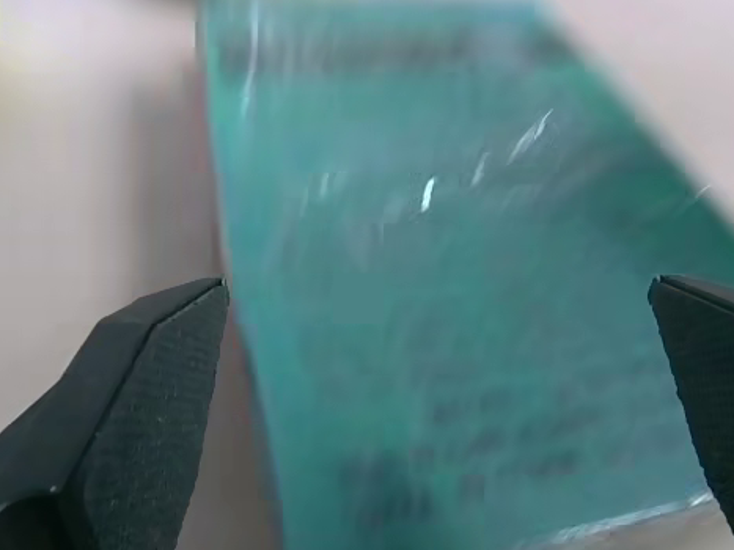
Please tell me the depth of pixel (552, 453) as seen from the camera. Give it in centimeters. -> 13 centimeters
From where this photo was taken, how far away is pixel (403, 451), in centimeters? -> 13 centimeters
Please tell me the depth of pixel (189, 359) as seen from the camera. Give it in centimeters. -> 8 centimeters
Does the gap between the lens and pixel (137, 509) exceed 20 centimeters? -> nope
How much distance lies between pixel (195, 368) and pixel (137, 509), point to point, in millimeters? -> 23 millimeters
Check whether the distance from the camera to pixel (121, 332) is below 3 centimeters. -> nope
